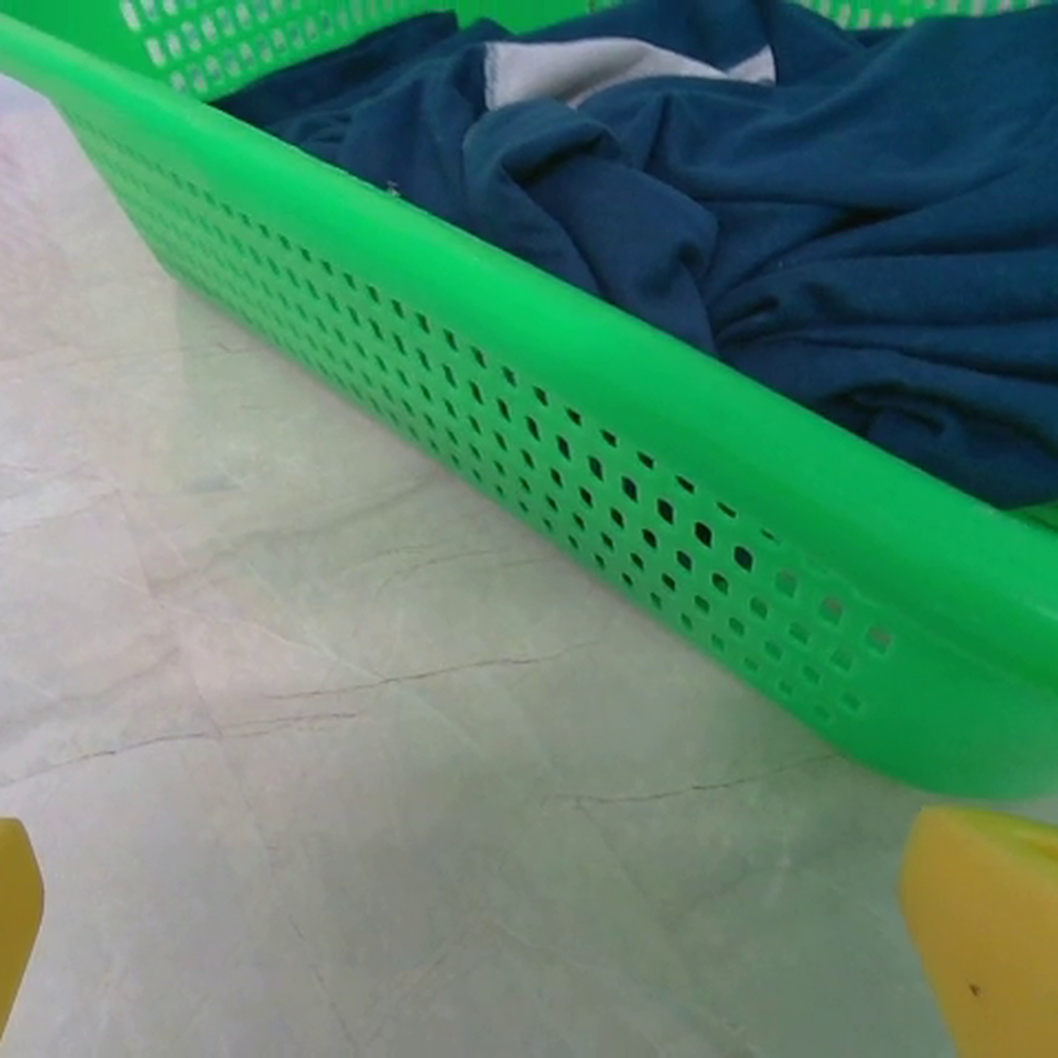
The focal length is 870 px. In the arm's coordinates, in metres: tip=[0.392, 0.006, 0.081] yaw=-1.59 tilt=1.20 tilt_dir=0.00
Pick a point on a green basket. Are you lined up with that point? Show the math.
Green basket: pixel (422, 265)
Going straight down, the gripper lands at: (492, 1021)
Gap right in the image ≈ -0.003 m
Gap up in the image ≈ 0.075 m
Image right, in the arm's axes = (cos(yaw), sin(yaw)) = (cos(-1.59), sin(-1.59)) = (-0.019, -1.000)
Image up, in the arm's axes = (-sin(yaw), cos(yaw)) = (1.000, -0.019)
Move = gap right · image right + gap up · image up = -0.003 · (-0.019, -1.000) + 0.075 · (1.000, -0.019) = (0.075, 0.002) m
Goal = tip + move = (0.392, 0.006) + (0.075, 0.002) = (0.467, 0.008) m
Length of the move = √(0.075² + 0.002²) = 0.075 m
Lined up (within 0.02 m)? 0.075 ≥ 0.02, so no
